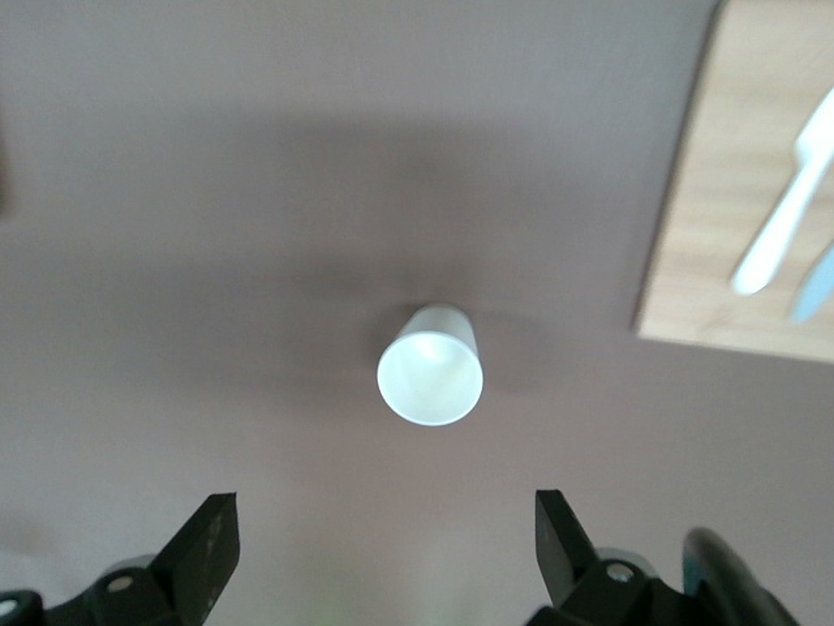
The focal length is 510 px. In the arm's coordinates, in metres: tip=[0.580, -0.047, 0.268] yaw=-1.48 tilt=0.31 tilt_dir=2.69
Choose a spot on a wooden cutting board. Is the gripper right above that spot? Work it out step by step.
Wooden cutting board: at (769, 65)
Where the gripper would land: (456, 266)
Error right in the image ≈ 0.203 m
Error up in the image ≈ 0.144 m
Image right, in the arm's axes = (cos(yaw), sin(yaw)) = (cos(-1.48), sin(-1.48)) = (0.091, -0.996)
Image up, in the arm's axes = (-sin(yaw), cos(yaw)) = (0.996, 0.091)
Move = error right × image right + error up × image up = 0.203 × (0.091, -0.996) + 0.144 × (0.996, 0.091) = (0.162, -0.189) m
Goal = tip + move = (0.580, -0.047) + (0.162, -0.189) = (0.742, -0.236) m
Length of the move = √(0.162² + (-0.189)²) = 0.249 m
Lined up (within 0.02 m)? 0.249 ≥ 0.02, so no
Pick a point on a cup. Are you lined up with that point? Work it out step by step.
Cup: at (445, 391)
Where the gripper would land: (456, 266)
Error right in the image ≈ -0.003 m
Error up in the image ≈ -0.088 m
Image right, in the arm's axes = (cos(yaw), sin(yaw)) = (cos(-1.48), sin(-1.48)) = (0.091, -0.996)
Image up, in the arm's axes = (-sin(yaw), cos(yaw)) = (0.996, 0.091)
Move = error right × image right + error up × image up = -0.003 × (0.091, -0.996) + (-0.088) × (0.996, 0.091) = (-0.088, -0.005) m
Goal = tip + move = (0.580, -0.047) + (-0.088, -0.005) = (0.492, -0.052) m
Length of the move = √((-0.088)² + (-0.005)²) = 0.088 m
Lined up (within 0.02 m)? 0.088 ≥ 0.02, so no
